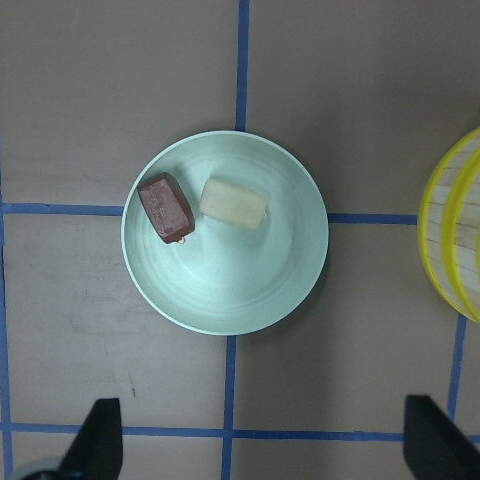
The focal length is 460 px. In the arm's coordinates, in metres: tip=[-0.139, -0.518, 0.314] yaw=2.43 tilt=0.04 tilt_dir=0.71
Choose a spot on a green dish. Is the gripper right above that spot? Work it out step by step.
Green dish: at (233, 280)
Spot straight below the gripper: (237, 253)
Gap right in the image ≈ -0.005 m
Gap up in the image ≈ -0.028 m
Image right, in the arm's axes = (cos(yaw), sin(yaw)) = (cos(2.43), sin(2.43)) = (-0.757, 0.653)
Image up, in the arm's axes = (-sin(yaw), cos(yaw)) = (-0.653, -0.757)
Move = gap right * image right + gap up * image up = -0.005 * (-0.757, 0.653) + (-0.028) * (-0.653, -0.757) = (0.022, 0.018) m
Goal = tip + move = (-0.139, -0.518) + (0.022, 0.018) = (-0.117, -0.500) m
Length of the move = sqrt(0.022^2 + 0.018^2) = 0.028 m
Lined up (within 0.02 m)? 0.028 >= 0.02, so no
